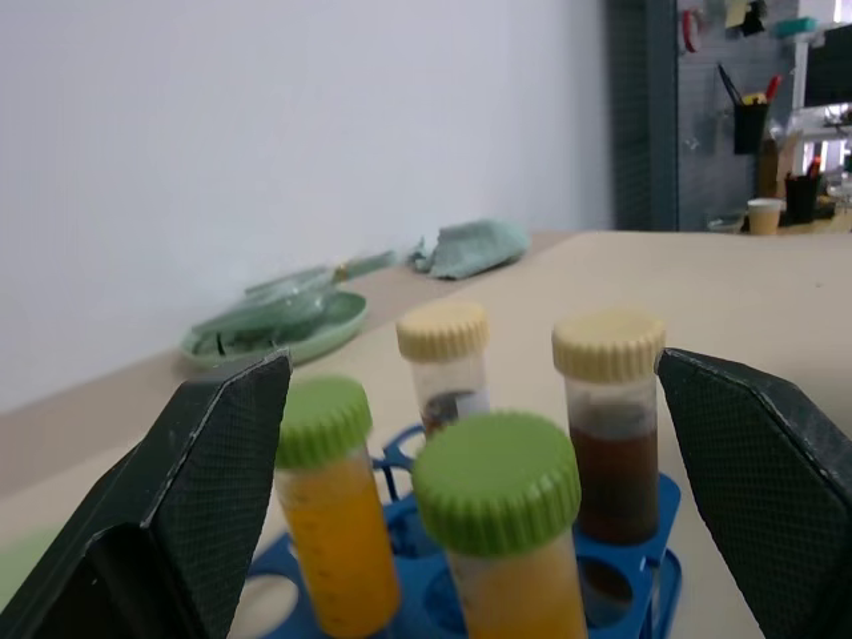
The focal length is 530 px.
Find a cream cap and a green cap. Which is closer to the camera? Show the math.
Cream cap: at (607, 346), depth ≈ 14.8 cm
Green cap: at (495, 478), depth ≈ 10.2 cm
Comparison: 10.2 < 14.8
Closer: green cap
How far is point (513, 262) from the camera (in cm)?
75.9
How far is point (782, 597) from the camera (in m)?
0.068
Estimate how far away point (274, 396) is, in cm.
9.2
